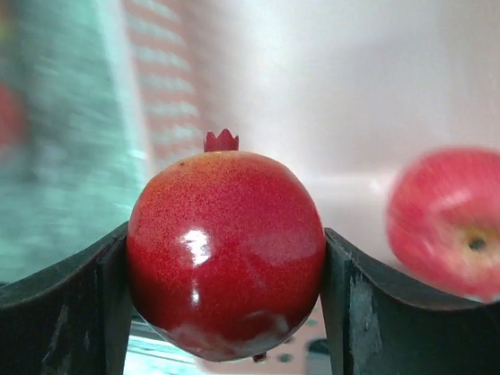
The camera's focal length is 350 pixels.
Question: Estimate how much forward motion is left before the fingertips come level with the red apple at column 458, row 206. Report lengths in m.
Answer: Something like 0.021 metres.

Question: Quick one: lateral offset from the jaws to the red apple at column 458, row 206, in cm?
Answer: Probably 10.7 centimetres right.

